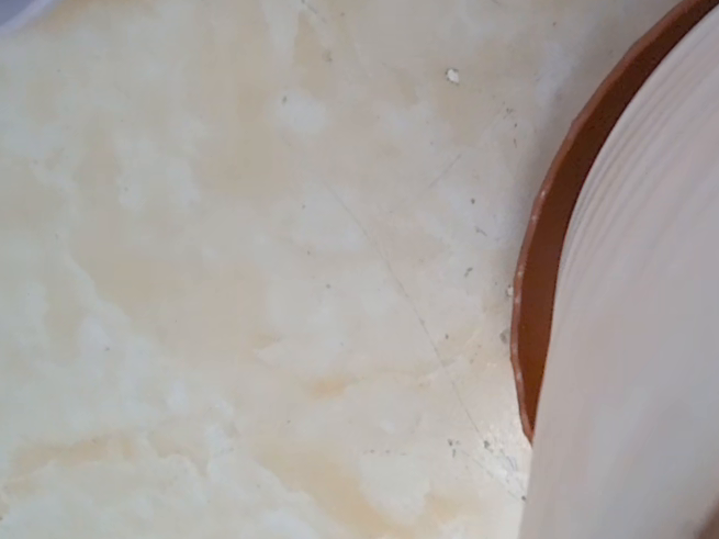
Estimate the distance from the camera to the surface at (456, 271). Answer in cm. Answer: approximately 22.7 centimetres
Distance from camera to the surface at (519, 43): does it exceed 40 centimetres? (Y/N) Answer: N
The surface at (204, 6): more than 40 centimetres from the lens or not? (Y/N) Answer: N
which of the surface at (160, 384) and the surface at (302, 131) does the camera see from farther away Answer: the surface at (160, 384)
